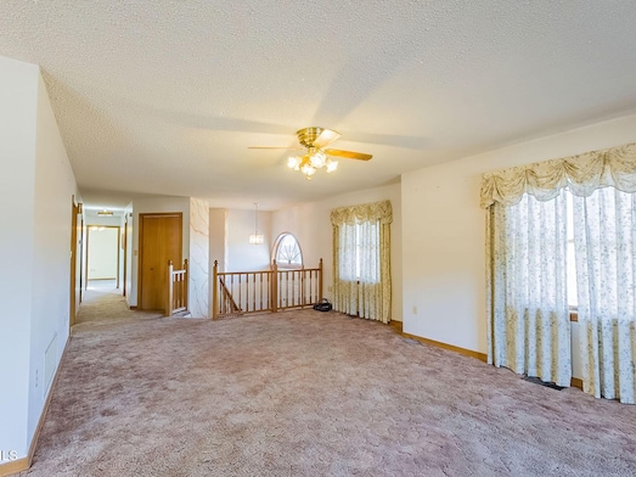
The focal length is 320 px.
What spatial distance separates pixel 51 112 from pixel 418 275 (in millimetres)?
4330

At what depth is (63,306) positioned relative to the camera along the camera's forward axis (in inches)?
147

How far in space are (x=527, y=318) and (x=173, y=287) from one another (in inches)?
225

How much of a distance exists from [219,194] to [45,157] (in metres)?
4.22

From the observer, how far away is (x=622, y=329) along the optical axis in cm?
274

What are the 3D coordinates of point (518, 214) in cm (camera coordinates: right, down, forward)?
(212, -25, 344)

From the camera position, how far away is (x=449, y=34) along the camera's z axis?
5.57 ft

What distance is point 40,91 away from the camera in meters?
2.00

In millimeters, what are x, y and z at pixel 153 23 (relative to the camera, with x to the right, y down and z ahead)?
(-813, -1060, 1554)

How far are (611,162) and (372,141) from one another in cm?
204

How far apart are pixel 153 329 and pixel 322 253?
11.7 ft

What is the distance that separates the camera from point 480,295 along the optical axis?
12.4 ft

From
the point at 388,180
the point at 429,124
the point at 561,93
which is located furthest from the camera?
the point at 388,180

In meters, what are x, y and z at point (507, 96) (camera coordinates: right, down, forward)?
(1.40, -1.05, 2.40)

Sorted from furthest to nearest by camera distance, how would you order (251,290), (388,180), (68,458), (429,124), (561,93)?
1. (251,290)
2. (388,180)
3. (429,124)
4. (561,93)
5. (68,458)

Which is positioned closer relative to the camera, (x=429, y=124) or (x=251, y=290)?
(x=429, y=124)

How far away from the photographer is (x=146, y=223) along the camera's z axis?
684 cm

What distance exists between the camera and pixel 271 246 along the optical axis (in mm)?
9494

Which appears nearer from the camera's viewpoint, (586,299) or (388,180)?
(586,299)

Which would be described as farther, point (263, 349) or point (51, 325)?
point (263, 349)

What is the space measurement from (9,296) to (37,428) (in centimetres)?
97

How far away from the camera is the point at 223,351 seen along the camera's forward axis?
4.01 meters

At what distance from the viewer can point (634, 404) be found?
2.67m
